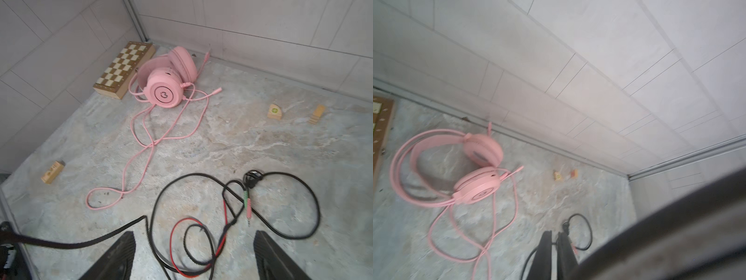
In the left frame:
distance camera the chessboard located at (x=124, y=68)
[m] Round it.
The distance between the lens and the chessboard located at (x=124, y=68) is 0.60 metres.

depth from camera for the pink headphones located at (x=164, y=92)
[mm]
The camera sees the pink headphones located at (x=164, y=92) at a depth of 437 millimetres.

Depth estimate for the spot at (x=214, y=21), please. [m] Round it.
The spot at (x=214, y=21) lies at roughly 0.48 metres from the camera.

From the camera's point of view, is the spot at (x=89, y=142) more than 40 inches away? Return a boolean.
False

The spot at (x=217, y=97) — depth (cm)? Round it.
Along the camera's viewing axis, the spot at (x=217, y=97) is 46 centimetres out.

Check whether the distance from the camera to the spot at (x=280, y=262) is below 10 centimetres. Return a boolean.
True

